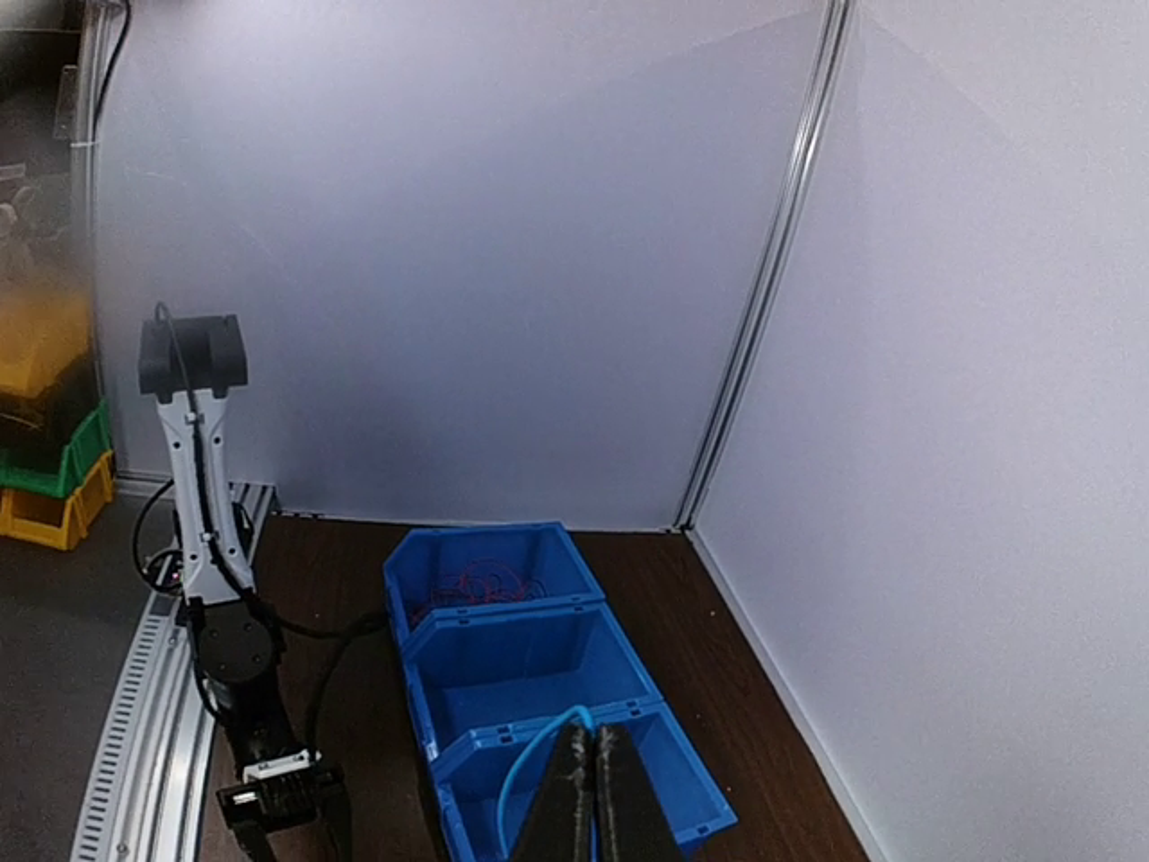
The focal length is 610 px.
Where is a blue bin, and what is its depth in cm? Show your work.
Position in the image: (485, 570)
Endpoints: (386, 595), (576, 548)
Span in pixels = √((576 − 386)² + (595 − 548)²) = 196 px
Actual span ≈ 24.5 cm
Depth = focal length × actual span / span in pixels = 610 × 24.5 / 196 = 76.2 cm
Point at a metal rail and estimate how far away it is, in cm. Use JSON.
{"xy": [835, 26], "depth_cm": 71.6}
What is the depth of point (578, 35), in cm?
68.4
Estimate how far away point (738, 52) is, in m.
0.73
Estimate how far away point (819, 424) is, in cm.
79.7
